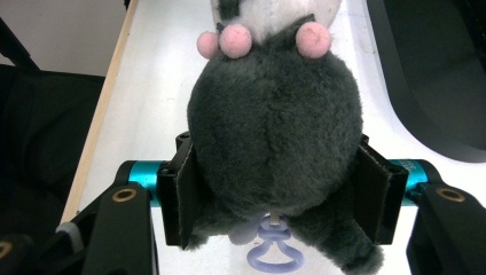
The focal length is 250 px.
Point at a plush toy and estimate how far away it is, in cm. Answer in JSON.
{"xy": [274, 108], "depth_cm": 7.3}
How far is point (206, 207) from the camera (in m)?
0.087
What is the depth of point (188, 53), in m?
0.280
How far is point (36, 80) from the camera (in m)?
0.418
